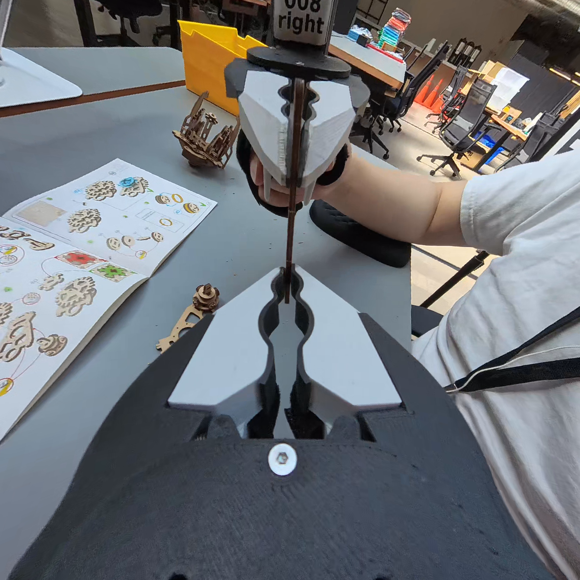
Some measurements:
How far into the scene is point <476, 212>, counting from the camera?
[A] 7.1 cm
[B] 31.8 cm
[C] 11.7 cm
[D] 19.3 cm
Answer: B
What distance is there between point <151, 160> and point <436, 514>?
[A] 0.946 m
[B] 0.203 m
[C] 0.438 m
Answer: C
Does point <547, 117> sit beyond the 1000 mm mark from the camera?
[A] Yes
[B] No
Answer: A
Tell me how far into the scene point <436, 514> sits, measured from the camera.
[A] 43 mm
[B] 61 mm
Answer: A
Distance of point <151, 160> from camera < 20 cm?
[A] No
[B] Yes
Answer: A
